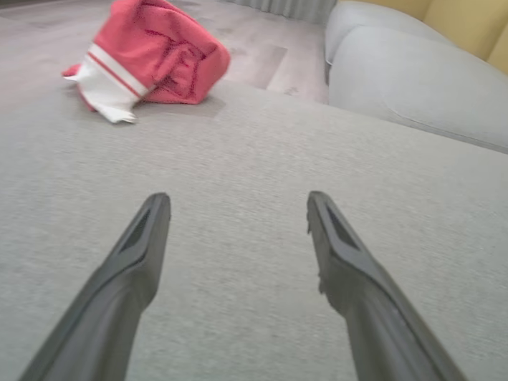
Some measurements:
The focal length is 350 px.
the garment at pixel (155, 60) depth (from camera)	35.8 cm
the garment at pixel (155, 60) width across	12.0 cm
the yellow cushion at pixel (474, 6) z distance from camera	171.8 cm
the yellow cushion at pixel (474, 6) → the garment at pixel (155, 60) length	200.5 cm
